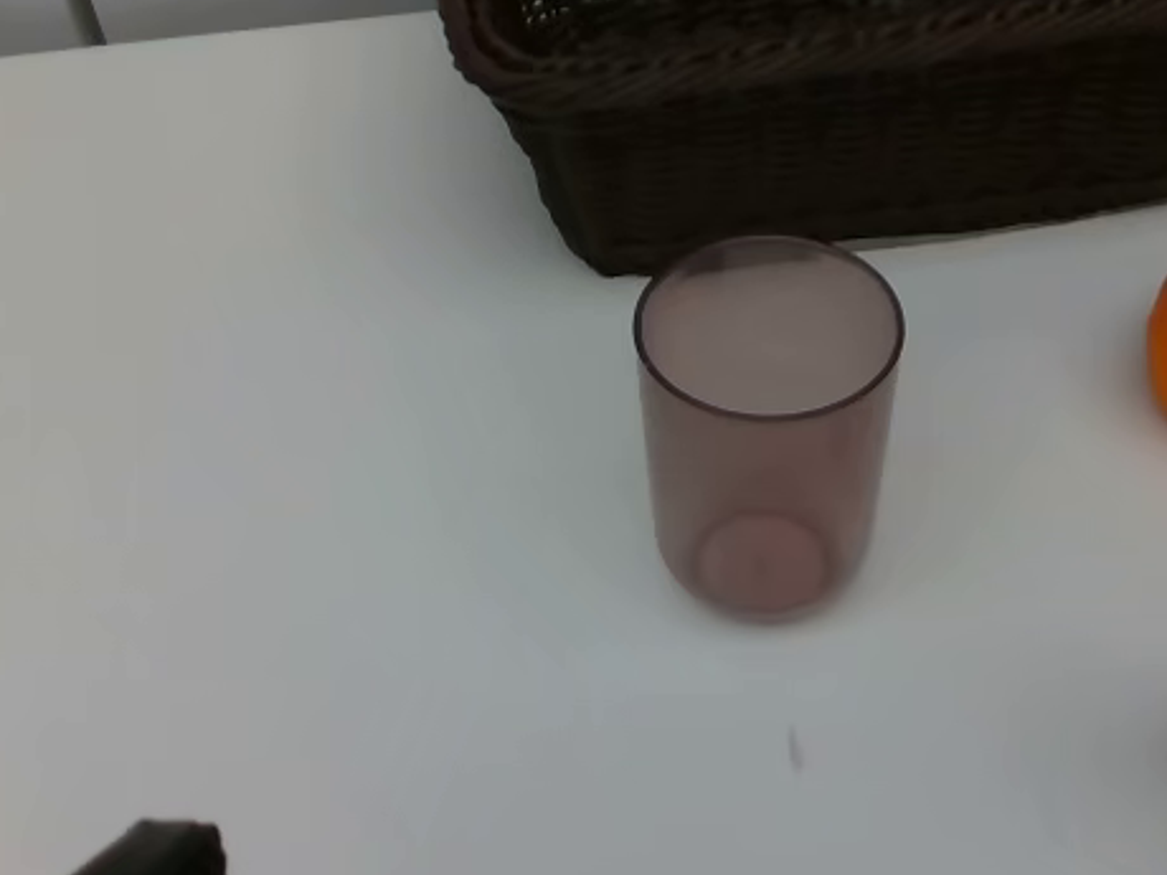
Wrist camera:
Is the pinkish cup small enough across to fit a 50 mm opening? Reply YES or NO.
NO

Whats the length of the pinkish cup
about 112 mm

